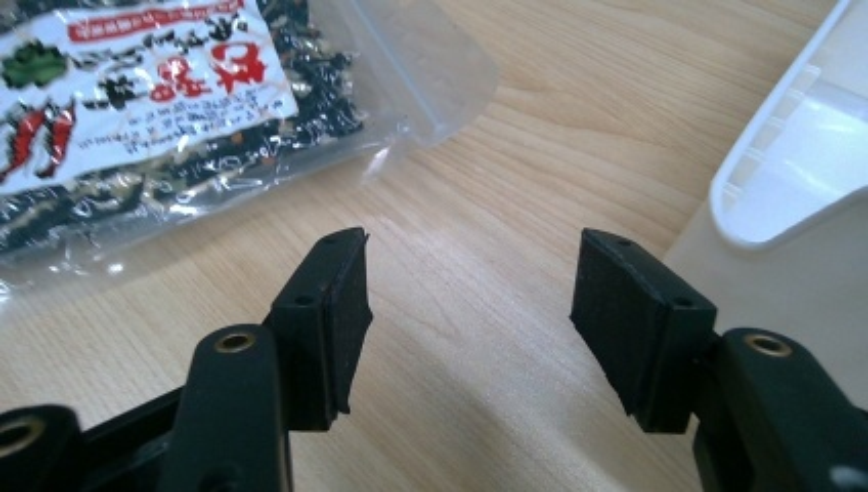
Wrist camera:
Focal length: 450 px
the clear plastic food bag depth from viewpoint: 17.0 cm
